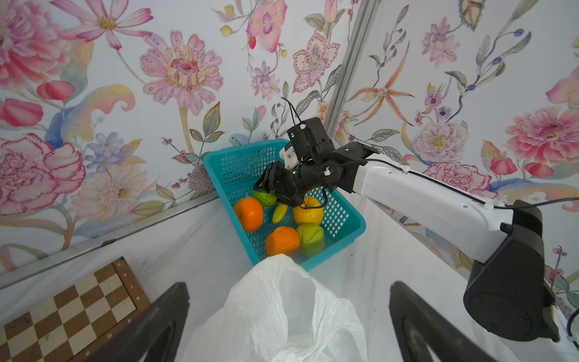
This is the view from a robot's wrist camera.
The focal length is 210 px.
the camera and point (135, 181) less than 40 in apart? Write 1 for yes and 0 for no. 1
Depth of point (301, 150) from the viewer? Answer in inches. ~15.7 in
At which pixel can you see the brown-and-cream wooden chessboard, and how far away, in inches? (69, 314), 12.6 in
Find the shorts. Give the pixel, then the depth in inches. not in frame
